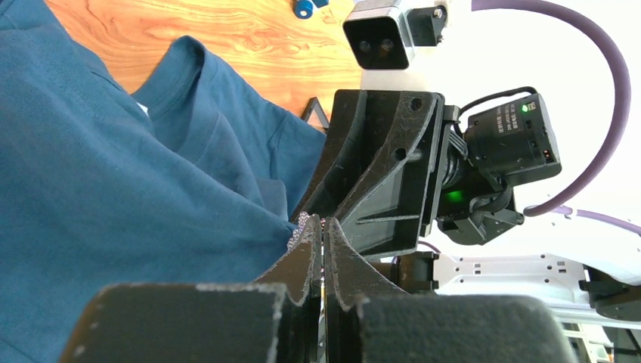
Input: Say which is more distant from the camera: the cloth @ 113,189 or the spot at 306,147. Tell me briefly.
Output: The spot at 306,147 is the farther one.
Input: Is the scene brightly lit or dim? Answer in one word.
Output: Bright
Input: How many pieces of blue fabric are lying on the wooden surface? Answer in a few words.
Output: one piece
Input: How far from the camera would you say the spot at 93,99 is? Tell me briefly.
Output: Looks like 7.2 inches.
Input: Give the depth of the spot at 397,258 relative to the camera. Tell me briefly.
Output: 23.0 inches from the camera.
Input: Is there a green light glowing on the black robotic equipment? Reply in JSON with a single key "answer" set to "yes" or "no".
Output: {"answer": "yes"}
